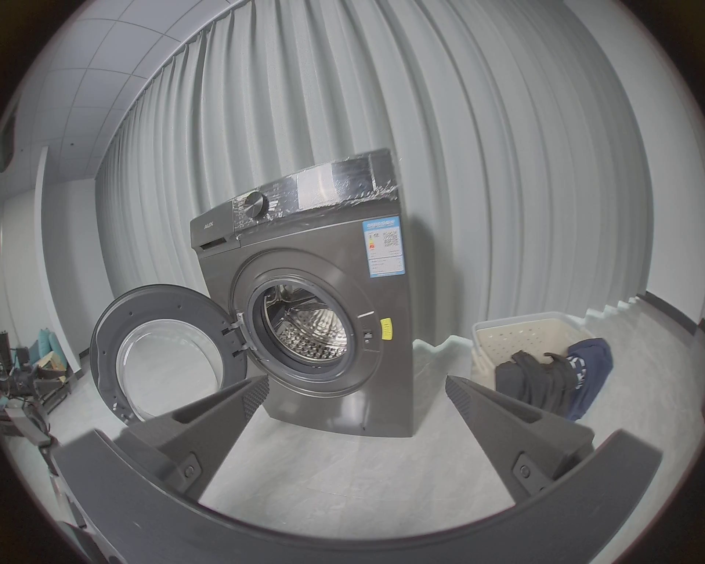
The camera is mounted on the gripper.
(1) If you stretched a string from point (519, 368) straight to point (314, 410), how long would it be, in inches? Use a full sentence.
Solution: Between point (519, 368) and point (314, 410), the distance is 24.5 inches.
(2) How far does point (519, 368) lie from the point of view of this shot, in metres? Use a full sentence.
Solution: Looking through the camera, point (519, 368) is about 0.323 metres away.
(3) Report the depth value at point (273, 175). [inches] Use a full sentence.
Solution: The estimated depth of point (273, 175) from the camera is 34.9 inches.
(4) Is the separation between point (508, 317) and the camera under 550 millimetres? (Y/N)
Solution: N.
